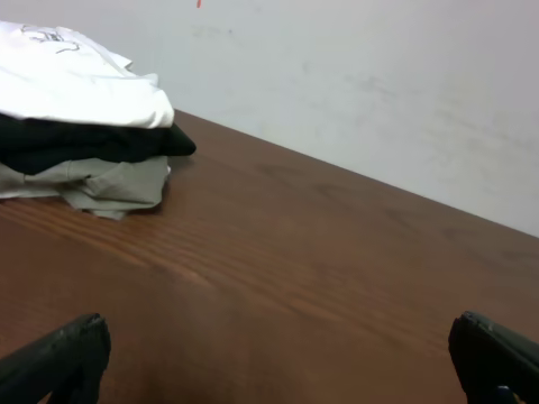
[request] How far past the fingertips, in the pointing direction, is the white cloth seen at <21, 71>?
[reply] Roughly 24.8 cm
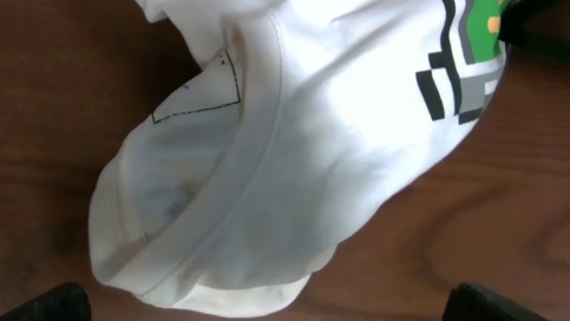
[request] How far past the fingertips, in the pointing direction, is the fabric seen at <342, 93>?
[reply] Roughly 9.7 cm
